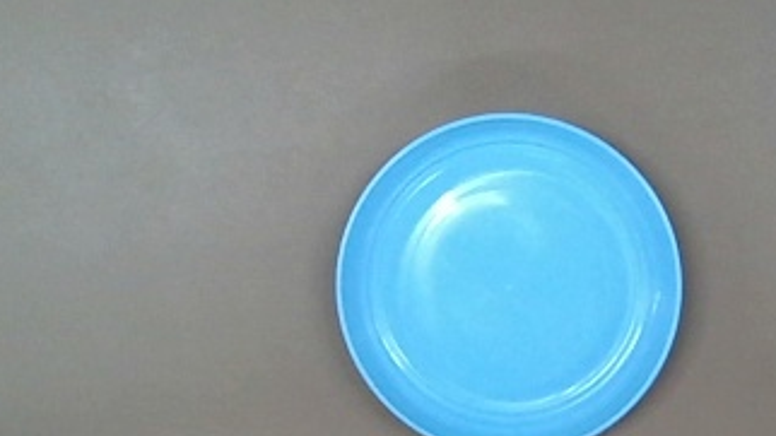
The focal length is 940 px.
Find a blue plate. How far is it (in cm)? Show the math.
Pixel: (509, 280)
Endpoints: (338, 285), (680, 285)
Apparent span = 680 − 338 = 342 px
Real span ≈ 19.9 cm
Depth = focal length × real span ÷ apparent span = 940 × 19.9 ÷ 342 = 54.7 cm
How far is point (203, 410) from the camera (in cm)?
59.1
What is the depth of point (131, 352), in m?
0.590
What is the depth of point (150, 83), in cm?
56.5
